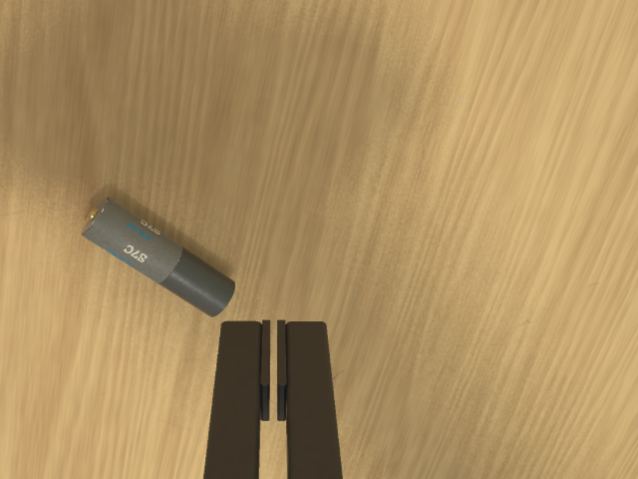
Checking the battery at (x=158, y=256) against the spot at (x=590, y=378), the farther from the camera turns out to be the spot at (x=590, y=378).
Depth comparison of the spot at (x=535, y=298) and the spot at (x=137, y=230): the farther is the spot at (x=535, y=298).
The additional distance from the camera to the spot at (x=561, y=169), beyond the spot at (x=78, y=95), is 4.7 cm.
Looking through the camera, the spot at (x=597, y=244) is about 24.2 cm away.
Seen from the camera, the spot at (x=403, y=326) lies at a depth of 23.8 cm.
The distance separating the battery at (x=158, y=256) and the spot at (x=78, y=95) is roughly 5.3 cm.
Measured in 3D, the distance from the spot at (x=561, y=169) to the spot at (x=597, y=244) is 3.7 cm.
